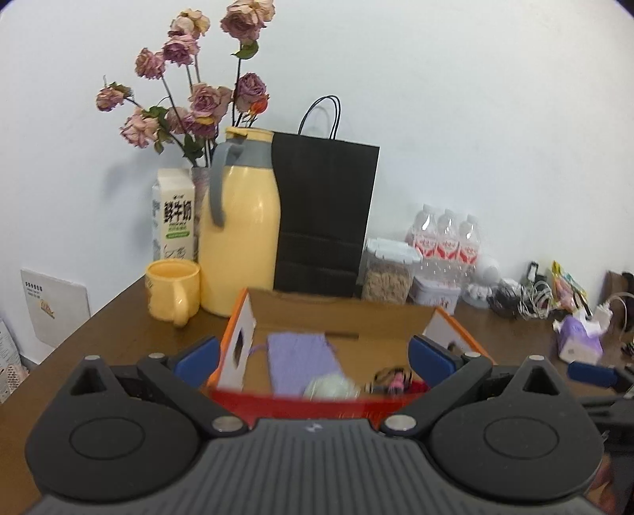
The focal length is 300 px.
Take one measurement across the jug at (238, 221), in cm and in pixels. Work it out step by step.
Real span ≈ 13.3 cm
Edge pixels: (200, 219), (279, 225)
Apparent span = √((279 − 200)² + (225 − 219)²) = 79 px
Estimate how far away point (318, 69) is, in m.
0.587
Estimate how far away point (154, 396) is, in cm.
7.7
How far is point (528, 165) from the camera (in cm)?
64.4
